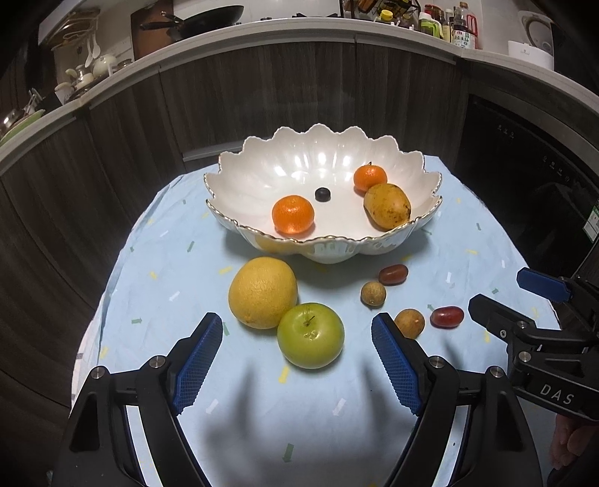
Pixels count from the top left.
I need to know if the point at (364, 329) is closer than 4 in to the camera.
no
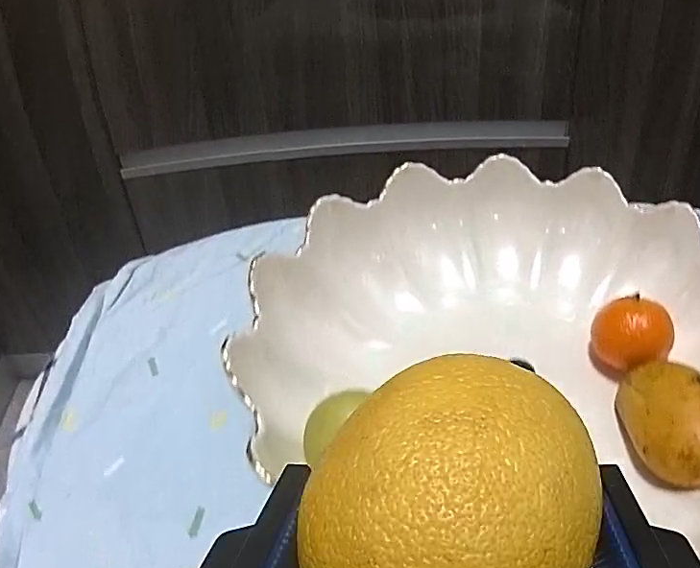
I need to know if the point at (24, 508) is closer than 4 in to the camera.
no
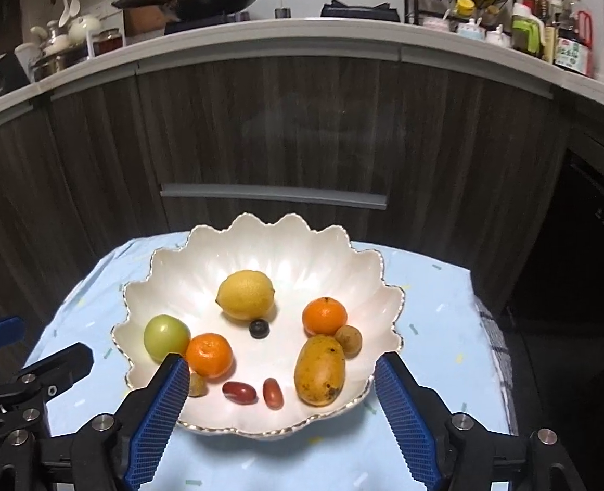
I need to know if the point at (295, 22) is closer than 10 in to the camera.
no
